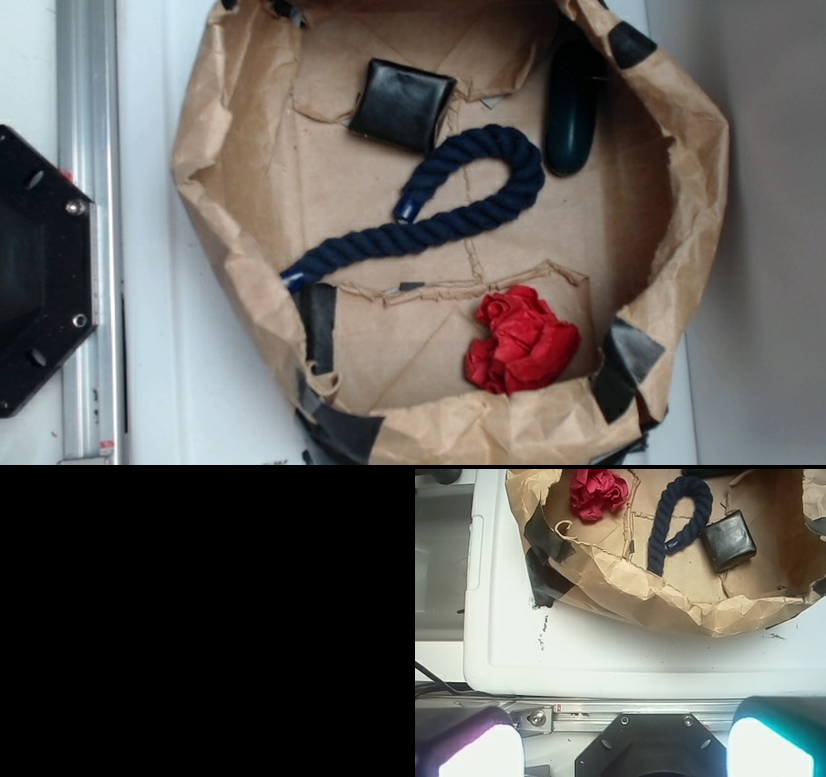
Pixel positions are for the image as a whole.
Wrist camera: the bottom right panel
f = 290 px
Determine whether the black box at 728,540 is positioned at a distance of less than 20 cm from the camera.
Answer: no
What is the depth value of the point at 476,700 (centimeters)?
Answer: 29.0 cm
Compute the depth of the point at 667,568 in camera coordinates. In centimeters, please.
Answer: 30.3 cm
what depth is the point at 634,483 at
In centimeters, please.
Answer: 30.2 cm
how far the black box at 728,540 from the point at 707,517
In centimeters, please.
Answer: 3.5 cm
Depth reading at the point at 642,485 (centimeters)?
Answer: 30.2 cm
What is the direct line distance between the point at 720,503 and the point at 667,568 (centimeters)?
Answer: 9.5 cm
So is the point at 635,473 further from the camera than 10 cm, would you say?
Answer: yes
